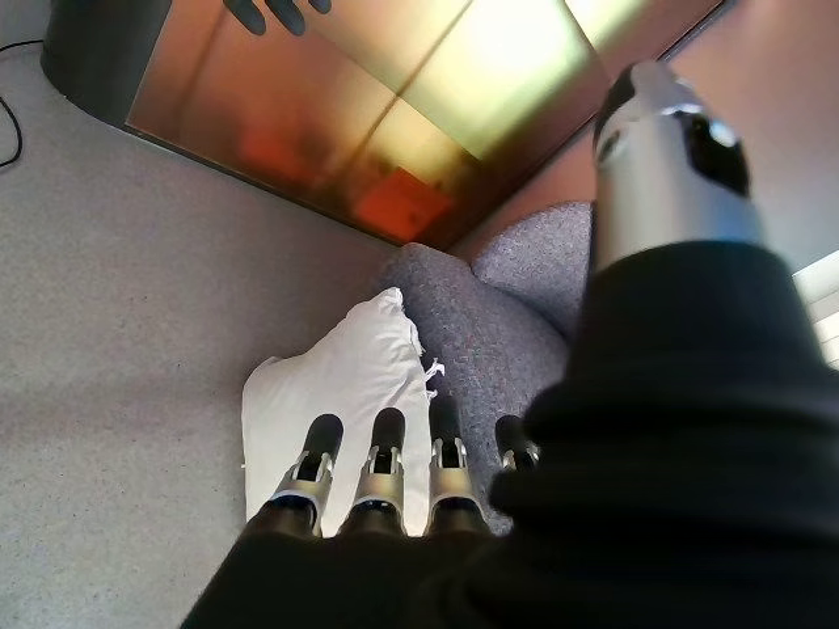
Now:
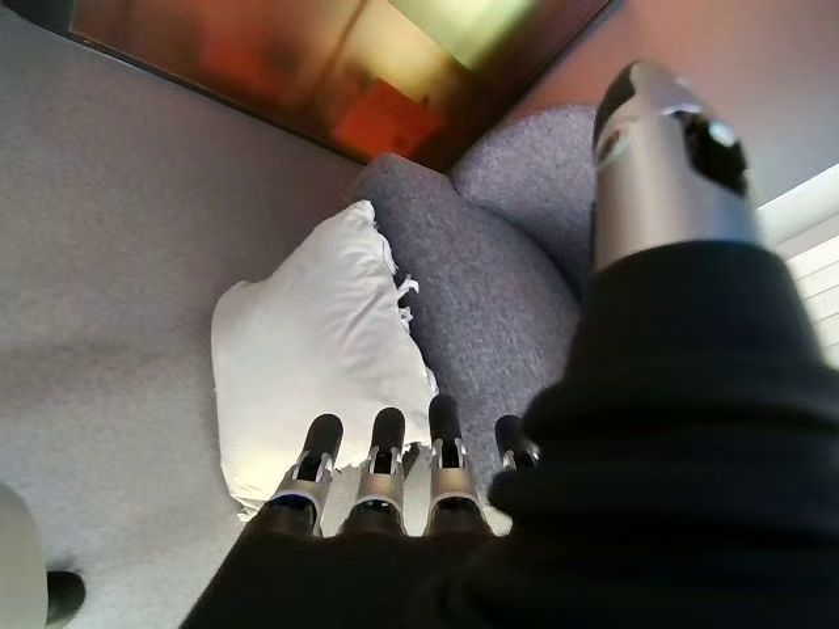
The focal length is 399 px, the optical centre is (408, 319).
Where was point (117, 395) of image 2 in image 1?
[151, 474]
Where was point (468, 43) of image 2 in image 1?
[480, 140]
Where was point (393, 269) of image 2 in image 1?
[420, 351]
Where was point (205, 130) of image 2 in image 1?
[240, 211]
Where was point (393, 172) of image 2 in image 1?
[420, 261]
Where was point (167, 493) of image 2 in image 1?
[192, 579]
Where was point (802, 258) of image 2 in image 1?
hidden
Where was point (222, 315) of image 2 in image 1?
[253, 390]
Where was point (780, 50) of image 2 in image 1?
[763, 155]
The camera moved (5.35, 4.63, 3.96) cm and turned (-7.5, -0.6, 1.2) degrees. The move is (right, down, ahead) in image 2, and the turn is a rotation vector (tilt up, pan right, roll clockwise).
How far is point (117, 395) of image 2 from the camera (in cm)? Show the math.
Same point in image 1: (151, 474)
Lens distortion: small
Corrected for the turn = (151, 474) rotated by (7.5, 0.6, -1.2) degrees = (170, 421)
Parallax in x = 170 - 117 = 53 px
Pixels from centre = 170 - 408 = -238 px
Depth = (focal length × move right - pixels from centre × move ahead) / parallax = (399 × 5.35 - (-238) × 3.96) / 53 = (2134.65 - (-942.48)) / 53 = 3077.13 / 53 = 58.1 cm
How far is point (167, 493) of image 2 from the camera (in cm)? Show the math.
Same point in image 1: (192, 579)
Lens distortion: small
Corrected for the turn = (192, 579) rotated by (7.5, 0.6, -1.2) degrees = (217, 513)
Parallax in x = 217 - 167 = 50 px
Pixels from centre = 217 - 408 = -191 px
Depth = (focal length × move right - pixels from centre × move ahead) / parallax = (399 × 5.35 - (-191) × 3.96) / 50 = (2134.65 - (-756.36)) / 50 = 2891.01 / 50 = 57.8 cm
